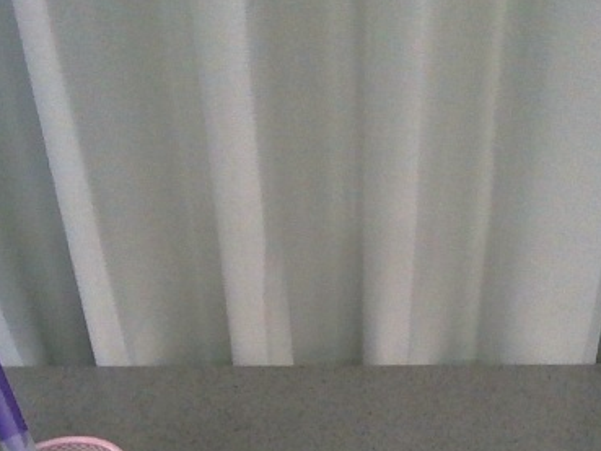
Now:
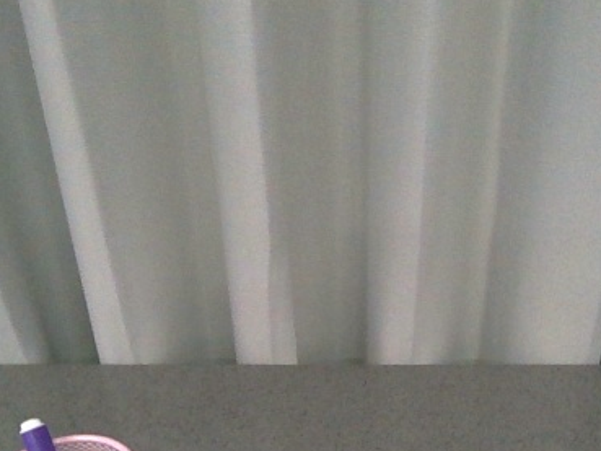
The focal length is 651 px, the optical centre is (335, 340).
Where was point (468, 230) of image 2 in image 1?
[463, 230]
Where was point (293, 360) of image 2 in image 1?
[290, 361]
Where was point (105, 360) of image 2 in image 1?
[101, 362]
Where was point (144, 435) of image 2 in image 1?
[139, 437]
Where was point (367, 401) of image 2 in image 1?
[363, 401]
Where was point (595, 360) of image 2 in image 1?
[591, 360]
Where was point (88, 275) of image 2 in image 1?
[84, 277]
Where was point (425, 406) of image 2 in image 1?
[421, 406]
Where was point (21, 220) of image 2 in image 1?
[17, 222]
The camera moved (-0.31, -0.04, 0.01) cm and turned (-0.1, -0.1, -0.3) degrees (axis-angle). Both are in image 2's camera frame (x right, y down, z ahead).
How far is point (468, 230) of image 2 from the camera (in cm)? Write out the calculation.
In image 1: (463, 230)
Lens distortion: small
Without the rotation = (463, 230) rotated by (0.1, 0.1, 0.3) degrees = (465, 229)
Parallax in x = 465 - 468 = -3 px, too small to triangulate
Depth by eye ≈ 63.8 cm
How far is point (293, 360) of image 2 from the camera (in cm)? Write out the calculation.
In image 1: (290, 361)
Lens distortion: small
Without the rotation = (290, 361) rotated by (0.1, 0.1, 0.3) degrees = (291, 360)
Parallax in x = 291 - 293 = -2 px, too small to triangulate
Depth by eye ≈ 68.8 cm
